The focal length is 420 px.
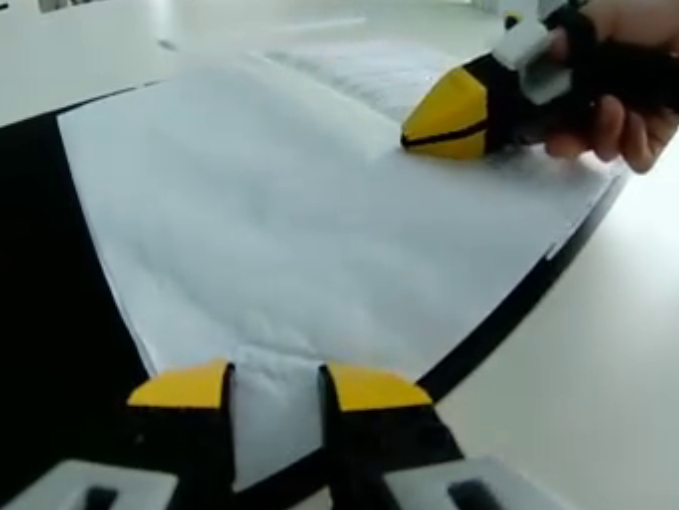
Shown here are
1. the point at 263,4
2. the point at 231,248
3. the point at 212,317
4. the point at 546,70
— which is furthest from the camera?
the point at 263,4

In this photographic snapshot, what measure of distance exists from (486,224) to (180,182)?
15.2 centimetres

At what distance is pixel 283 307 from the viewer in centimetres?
14.9

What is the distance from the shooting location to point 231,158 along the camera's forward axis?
21.7 centimetres

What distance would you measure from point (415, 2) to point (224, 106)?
64.8 cm

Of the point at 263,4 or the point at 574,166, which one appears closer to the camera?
the point at 574,166

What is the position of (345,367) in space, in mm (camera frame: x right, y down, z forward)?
(2, 32, 116)

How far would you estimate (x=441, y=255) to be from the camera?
0.171 meters

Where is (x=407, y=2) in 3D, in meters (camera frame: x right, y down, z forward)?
(0.151, -0.489, 0.719)

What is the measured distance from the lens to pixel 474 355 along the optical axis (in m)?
0.143

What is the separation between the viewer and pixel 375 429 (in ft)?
0.289

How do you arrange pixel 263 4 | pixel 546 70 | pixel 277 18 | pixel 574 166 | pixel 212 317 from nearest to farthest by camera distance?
pixel 212 317 < pixel 546 70 < pixel 574 166 < pixel 277 18 < pixel 263 4

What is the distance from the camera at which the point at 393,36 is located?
46.7 cm

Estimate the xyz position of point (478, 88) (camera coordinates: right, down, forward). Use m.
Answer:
(0.074, -0.081, 0.195)

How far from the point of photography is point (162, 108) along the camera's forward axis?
0.262 meters

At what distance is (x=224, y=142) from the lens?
0.230 meters

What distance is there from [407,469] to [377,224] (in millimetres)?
122

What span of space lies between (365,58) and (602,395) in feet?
1.085

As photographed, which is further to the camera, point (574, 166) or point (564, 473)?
point (574, 166)

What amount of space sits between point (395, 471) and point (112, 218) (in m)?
0.166

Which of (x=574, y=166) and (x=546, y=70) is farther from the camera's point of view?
(x=574, y=166)

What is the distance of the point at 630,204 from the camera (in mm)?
224

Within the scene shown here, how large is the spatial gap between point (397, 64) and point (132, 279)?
11.76 inches
